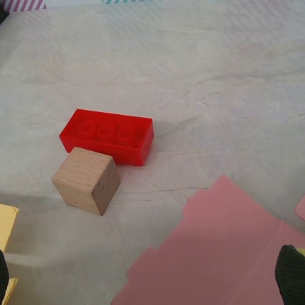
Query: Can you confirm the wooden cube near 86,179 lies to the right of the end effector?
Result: No
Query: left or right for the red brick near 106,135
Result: The red brick near 106,135? left.
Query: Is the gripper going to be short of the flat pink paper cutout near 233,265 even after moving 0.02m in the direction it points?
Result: Yes
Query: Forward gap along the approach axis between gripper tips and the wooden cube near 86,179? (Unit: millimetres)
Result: 79mm along the approach axis.
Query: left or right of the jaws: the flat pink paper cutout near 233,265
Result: The flat pink paper cutout near 233,265? right.
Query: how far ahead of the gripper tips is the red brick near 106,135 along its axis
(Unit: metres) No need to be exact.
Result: That'd be 0.12m.
